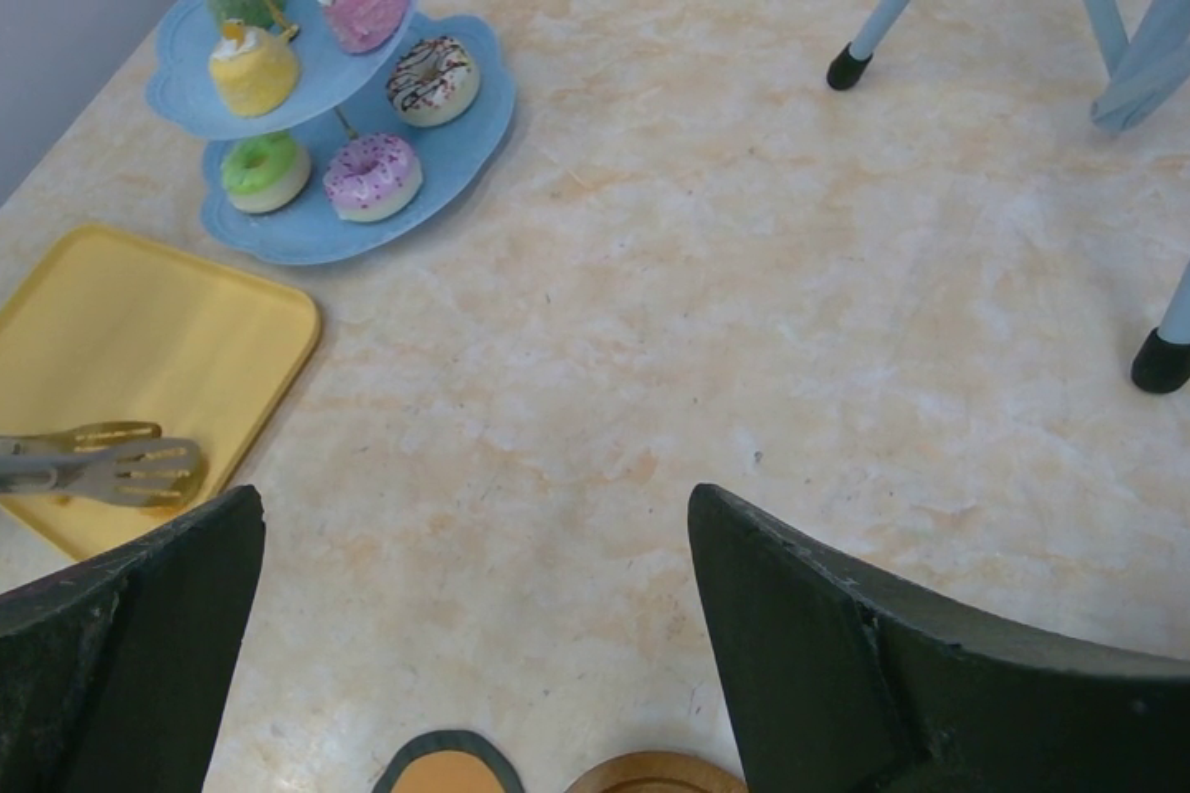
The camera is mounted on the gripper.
open gripper how much for the purple donut in inches?
2.6
How far do you reckon the yellow pastry seen at (253, 65) is from the purple donut seen at (374, 166) in inches?
3.8
